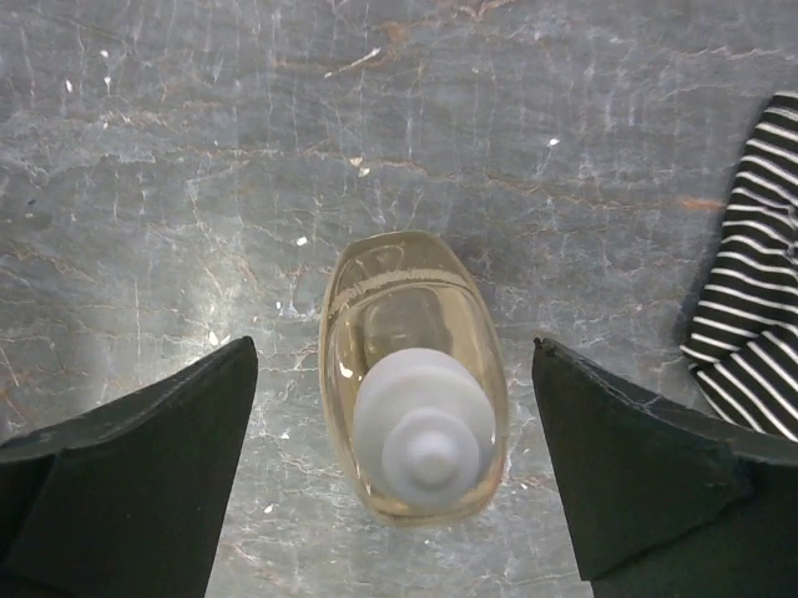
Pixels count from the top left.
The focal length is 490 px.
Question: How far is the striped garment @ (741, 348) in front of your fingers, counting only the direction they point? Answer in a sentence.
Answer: Ignoring sideways offset, the striped garment @ (741, 348) is ahead of the fingertips along the tool axis by 2.4 in.

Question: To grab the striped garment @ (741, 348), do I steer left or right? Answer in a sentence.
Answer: Aligning the TCP with the striped garment @ (741, 348) requires a shift to the right.

